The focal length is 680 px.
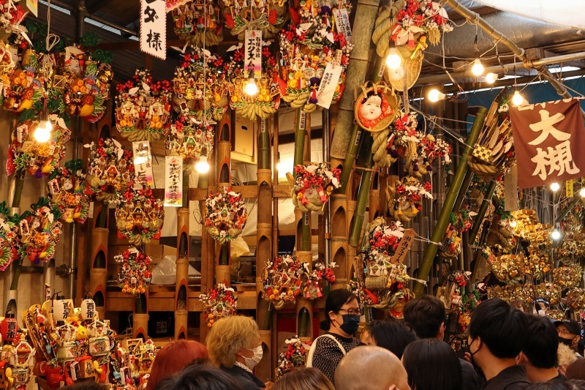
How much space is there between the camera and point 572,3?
630cm

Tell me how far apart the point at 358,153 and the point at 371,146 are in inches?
6.7

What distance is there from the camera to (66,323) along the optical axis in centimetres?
543

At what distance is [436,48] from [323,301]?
3486mm

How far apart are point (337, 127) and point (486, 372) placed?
13.9ft

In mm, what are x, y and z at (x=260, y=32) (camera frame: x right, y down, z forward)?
(-319, -1629, 6797)

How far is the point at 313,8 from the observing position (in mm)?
6723

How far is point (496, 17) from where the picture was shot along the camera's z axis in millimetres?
7875

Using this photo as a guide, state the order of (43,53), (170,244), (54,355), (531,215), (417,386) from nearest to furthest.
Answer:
(417,386)
(54,355)
(43,53)
(170,244)
(531,215)

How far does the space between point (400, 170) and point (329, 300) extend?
4208 mm

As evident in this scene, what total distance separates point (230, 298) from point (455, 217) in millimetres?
3673

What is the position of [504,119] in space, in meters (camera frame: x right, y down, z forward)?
(2.69, -0.96, 8.61)

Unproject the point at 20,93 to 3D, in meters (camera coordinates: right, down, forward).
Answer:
(-2.42, -0.91, 6.04)

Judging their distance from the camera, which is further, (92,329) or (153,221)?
(153,221)

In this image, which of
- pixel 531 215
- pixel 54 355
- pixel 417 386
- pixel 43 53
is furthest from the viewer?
pixel 531 215

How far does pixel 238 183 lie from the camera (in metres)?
8.95

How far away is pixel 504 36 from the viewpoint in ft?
23.1

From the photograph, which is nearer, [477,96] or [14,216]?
[14,216]

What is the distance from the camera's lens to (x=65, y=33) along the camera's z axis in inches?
283

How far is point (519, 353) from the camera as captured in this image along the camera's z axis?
10.9ft

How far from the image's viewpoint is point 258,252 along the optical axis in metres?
7.24

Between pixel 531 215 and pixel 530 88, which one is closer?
pixel 530 88

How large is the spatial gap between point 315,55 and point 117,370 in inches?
139
